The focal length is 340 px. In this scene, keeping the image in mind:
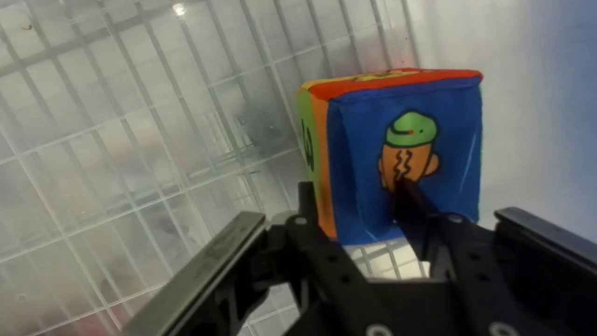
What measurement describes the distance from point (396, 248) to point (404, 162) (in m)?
0.131

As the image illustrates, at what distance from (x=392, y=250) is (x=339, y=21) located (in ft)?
0.567

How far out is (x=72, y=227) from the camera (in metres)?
0.232

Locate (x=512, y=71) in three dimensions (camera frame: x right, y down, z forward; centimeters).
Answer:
(15.0, -7.0, 24.2)

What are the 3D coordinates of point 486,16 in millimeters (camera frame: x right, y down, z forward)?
(125, -103, 230)

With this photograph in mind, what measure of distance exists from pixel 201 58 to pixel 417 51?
0.142 metres

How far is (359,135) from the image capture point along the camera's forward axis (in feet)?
0.493

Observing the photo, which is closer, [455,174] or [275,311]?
[455,174]

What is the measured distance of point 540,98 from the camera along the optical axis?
250 mm

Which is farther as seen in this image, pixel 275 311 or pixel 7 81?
pixel 275 311

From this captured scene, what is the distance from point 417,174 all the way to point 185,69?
6.05 inches

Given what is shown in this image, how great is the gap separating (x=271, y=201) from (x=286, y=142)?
0.144 ft

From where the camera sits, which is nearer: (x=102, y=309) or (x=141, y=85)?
(x=141, y=85)

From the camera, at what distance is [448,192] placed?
16.2 cm

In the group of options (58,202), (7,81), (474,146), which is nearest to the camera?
(474,146)

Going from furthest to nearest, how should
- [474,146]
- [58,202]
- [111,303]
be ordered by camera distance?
[111,303] → [58,202] → [474,146]

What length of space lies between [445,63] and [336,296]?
206 millimetres

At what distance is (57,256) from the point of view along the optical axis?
0.236 metres

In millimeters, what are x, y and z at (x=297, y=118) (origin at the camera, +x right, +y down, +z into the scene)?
(-2, -35, 232)

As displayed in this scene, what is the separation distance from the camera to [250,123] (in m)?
0.229

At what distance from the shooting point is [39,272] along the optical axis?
0.237 metres

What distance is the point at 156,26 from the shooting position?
0.208 metres

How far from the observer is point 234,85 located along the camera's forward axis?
0.728 feet
